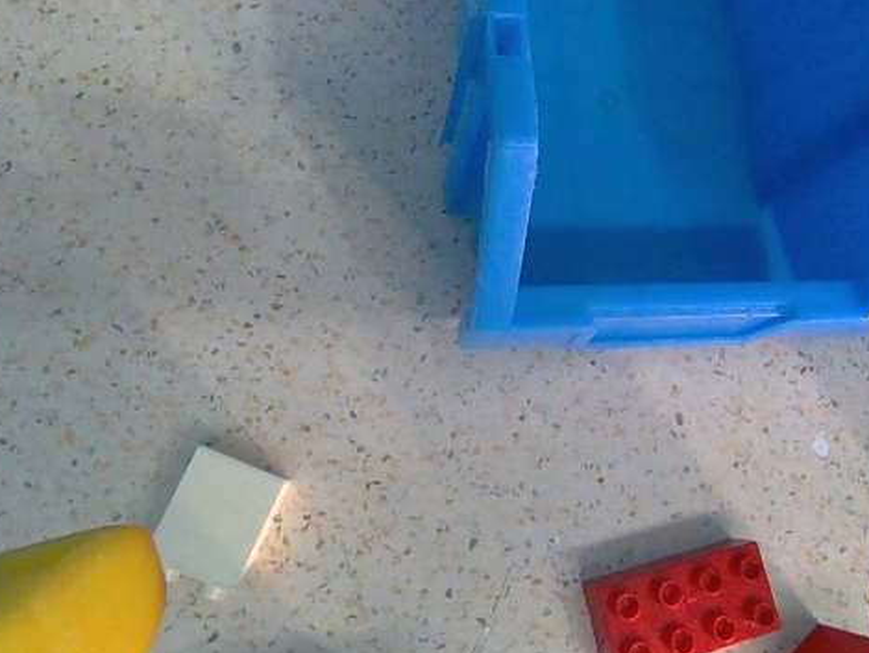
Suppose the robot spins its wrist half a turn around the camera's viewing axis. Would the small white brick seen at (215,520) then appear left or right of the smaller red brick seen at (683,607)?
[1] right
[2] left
1
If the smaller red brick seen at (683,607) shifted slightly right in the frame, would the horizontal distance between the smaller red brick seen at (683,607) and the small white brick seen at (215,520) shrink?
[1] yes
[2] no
2
